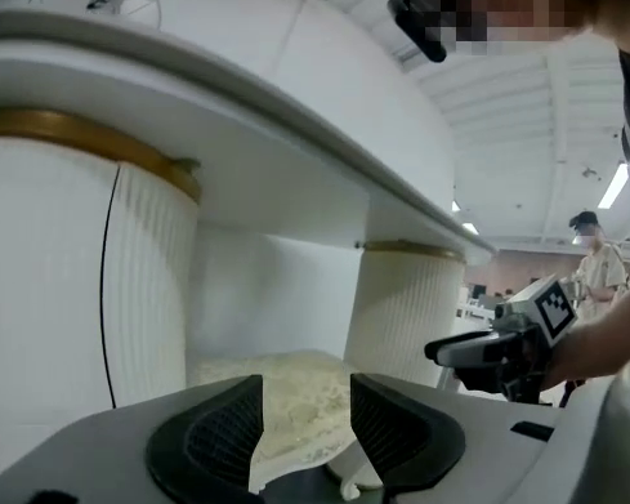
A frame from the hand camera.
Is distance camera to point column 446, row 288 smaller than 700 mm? Yep
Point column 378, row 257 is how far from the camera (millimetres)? I'd estimate 462 mm.
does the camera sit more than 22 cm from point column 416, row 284 Yep
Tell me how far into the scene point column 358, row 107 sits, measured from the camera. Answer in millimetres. Somewhere near 1003 mm.
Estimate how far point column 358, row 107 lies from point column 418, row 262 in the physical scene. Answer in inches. 40.9 in
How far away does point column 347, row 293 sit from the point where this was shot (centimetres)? Somewhere near 91.7 cm.
